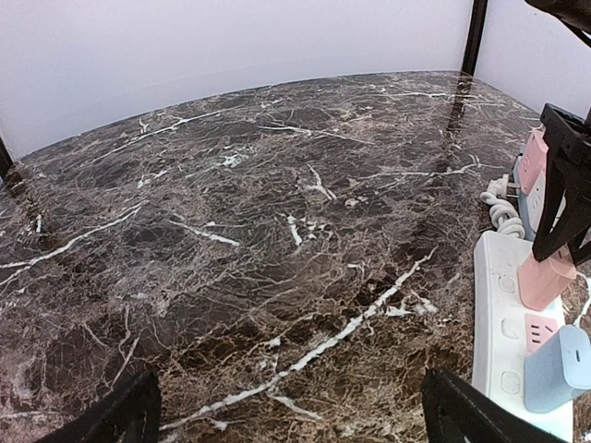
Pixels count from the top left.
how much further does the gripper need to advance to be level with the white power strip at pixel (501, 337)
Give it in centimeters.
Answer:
6.7 cm
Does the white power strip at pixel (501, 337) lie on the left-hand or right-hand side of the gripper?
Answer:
right
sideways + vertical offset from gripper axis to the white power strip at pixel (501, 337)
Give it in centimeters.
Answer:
14.6 cm right, 5.7 cm down
